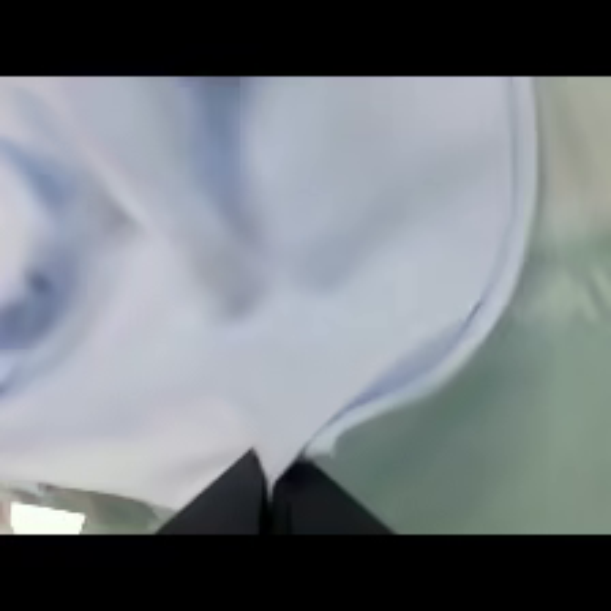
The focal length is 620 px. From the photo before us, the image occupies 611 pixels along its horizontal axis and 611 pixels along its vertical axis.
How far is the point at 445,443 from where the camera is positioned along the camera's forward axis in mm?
247

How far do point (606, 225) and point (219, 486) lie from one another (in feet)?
0.451

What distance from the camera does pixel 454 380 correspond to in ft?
0.768

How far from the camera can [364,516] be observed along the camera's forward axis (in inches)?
5.50

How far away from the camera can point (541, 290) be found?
0.206 m

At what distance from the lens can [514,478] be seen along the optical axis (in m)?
0.234

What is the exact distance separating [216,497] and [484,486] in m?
0.136

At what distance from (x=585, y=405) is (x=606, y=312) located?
32mm

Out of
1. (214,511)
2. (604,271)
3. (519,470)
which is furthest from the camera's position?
(519,470)

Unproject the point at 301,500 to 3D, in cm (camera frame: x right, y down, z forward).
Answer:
(0.9, 3.8, 15.0)

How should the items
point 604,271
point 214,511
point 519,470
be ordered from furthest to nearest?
1. point 519,470
2. point 604,271
3. point 214,511

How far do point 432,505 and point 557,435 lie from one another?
65 mm

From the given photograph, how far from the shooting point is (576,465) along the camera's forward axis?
0.216 meters

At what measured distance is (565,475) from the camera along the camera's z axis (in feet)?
0.723

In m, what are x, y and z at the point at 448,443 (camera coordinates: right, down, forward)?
(0.072, 0.040, 0.246)

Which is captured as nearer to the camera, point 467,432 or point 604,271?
point 604,271

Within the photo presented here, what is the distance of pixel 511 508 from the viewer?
0.784 ft

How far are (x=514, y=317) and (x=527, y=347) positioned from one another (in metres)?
0.011

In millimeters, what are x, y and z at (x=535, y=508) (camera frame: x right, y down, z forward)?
(100, 62, 232)

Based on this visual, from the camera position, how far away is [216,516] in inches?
5.46

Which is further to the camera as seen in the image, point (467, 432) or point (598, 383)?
point (467, 432)

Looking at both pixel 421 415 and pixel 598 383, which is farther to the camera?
pixel 421 415

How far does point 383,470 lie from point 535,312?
9.5 centimetres
